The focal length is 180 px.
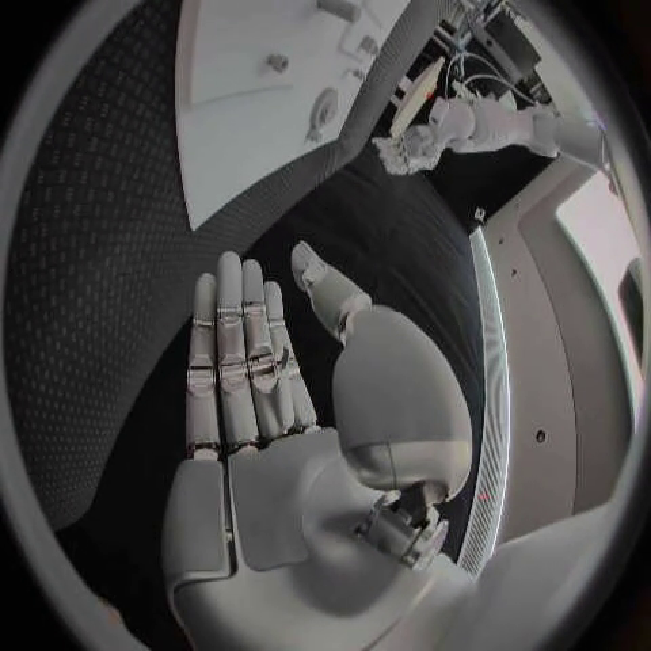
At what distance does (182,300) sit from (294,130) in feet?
0.87

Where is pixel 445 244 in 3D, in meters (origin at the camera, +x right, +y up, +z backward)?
(1.511, 0.776, -1.821)

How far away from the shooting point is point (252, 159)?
0.604ft

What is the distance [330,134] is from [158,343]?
18.07 inches

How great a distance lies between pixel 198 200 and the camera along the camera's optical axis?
0.15 metres

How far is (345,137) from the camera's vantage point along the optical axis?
0.40m

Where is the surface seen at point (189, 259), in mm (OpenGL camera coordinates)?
(-176, 70, -200)

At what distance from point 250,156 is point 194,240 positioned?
10.9cm

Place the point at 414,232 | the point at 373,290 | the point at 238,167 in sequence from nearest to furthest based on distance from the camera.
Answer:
the point at 238,167
the point at 373,290
the point at 414,232

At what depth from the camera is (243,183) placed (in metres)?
0.20

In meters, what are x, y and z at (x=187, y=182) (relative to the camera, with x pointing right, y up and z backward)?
(-0.124, 0.106, -0.123)

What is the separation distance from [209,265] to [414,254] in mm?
1476

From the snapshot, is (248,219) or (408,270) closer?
(248,219)

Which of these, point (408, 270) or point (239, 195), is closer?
point (239, 195)

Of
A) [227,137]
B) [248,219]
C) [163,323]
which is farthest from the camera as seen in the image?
[248,219]

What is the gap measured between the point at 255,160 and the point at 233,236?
11.6 centimetres

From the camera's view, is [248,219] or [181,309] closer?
[181,309]

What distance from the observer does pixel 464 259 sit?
6.868ft

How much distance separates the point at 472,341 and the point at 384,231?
1.31 meters

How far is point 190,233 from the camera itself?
0.578ft

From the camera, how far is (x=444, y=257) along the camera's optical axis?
5.444ft

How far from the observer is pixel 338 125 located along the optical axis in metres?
0.31

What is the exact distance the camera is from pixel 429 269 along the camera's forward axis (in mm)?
1383
